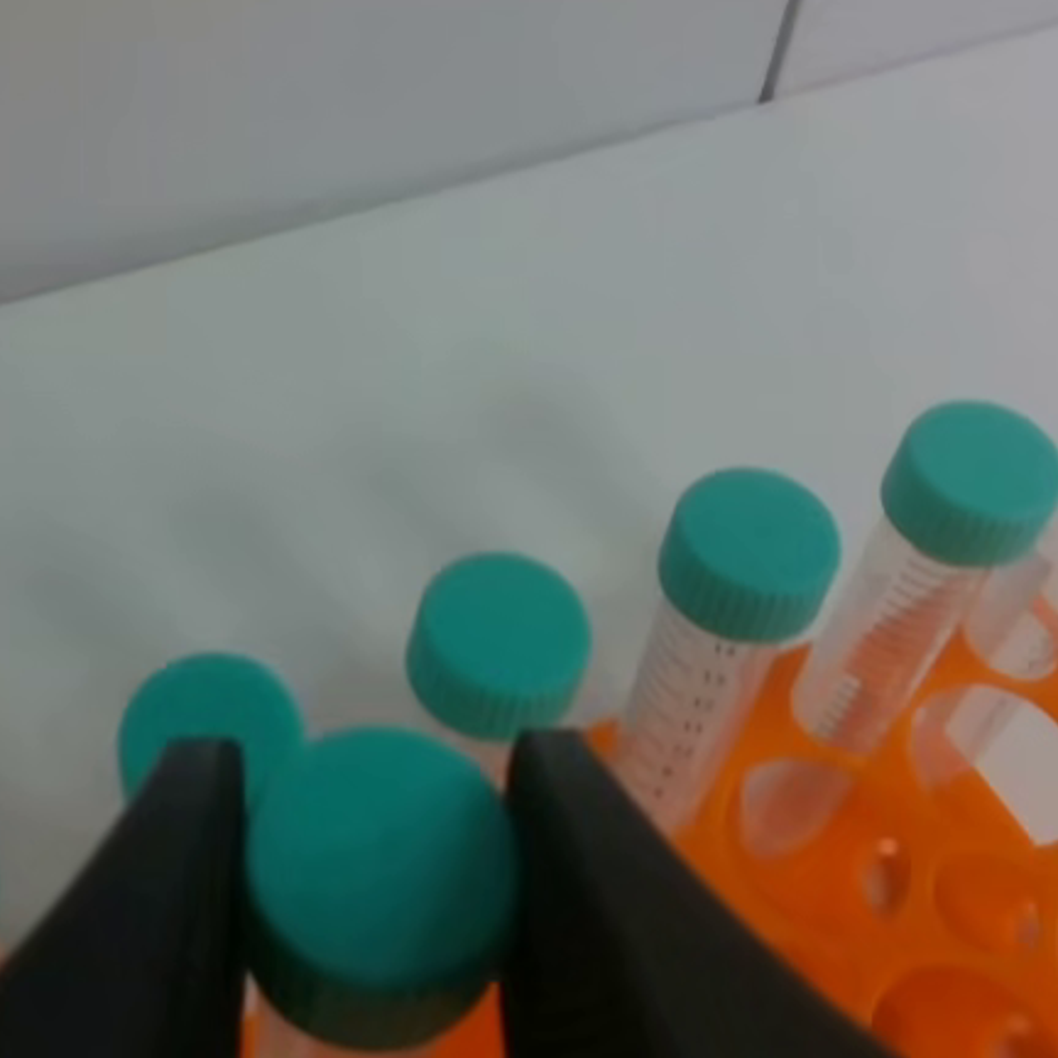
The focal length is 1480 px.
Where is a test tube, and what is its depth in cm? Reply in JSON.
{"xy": [383, 875], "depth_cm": 10.4}
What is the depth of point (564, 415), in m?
0.361
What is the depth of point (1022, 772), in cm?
30.1
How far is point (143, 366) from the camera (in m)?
0.368
